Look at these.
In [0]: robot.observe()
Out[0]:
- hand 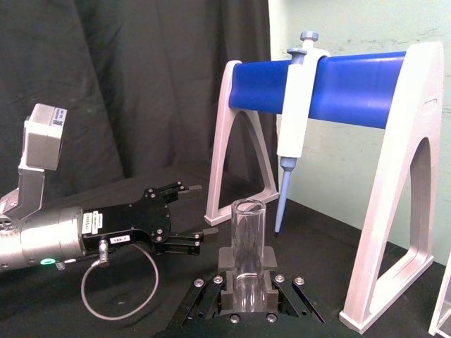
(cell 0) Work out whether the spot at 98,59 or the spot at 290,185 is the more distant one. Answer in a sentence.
Of the spot at 98,59 and the spot at 290,185, the more remote from the camera is the spot at 290,185.
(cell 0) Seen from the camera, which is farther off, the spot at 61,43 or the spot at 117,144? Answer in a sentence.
When the spot at 61,43 and the spot at 117,144 are compared by camera distance, the farther is the spot at 117,144.
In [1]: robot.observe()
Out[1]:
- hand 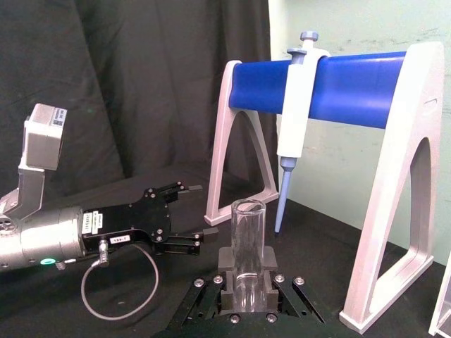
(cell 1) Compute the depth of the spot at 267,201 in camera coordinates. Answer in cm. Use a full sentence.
The camera's distance to the spot at 267,201 comes out to 58.3 centimeters.
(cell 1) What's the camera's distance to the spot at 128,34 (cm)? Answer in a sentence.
In camera coordinates, the spot at 128,34 has a depth of 64.9 centimeters.
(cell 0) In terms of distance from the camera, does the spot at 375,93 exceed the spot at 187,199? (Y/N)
N
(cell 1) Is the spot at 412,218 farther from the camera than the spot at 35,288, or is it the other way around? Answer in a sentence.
Comparing how far the spot at 412,218 and the spot at 35,288 are from the camera, the farther is the spot at 35,288.
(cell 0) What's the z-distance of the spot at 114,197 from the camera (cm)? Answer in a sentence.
The range from the camera to the spot at 114,197 is 64.7 centimeters.
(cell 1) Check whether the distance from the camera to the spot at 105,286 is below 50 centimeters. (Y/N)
Y
